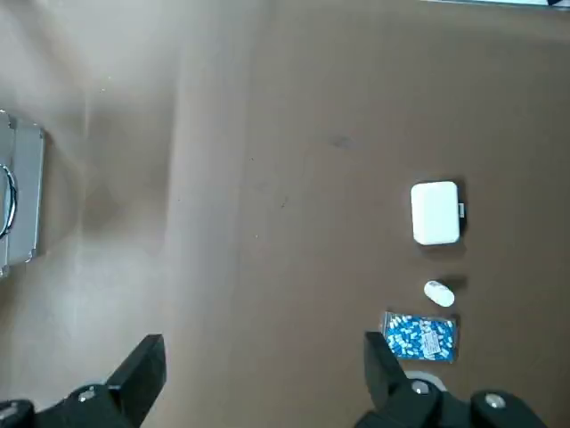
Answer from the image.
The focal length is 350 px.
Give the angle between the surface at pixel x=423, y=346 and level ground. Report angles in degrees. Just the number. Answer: 1
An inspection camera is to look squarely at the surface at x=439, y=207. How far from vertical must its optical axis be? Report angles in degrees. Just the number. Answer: 3
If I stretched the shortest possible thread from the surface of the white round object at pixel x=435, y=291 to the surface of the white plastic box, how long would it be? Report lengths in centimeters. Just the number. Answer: 7.0
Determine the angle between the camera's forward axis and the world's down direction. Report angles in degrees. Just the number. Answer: 3
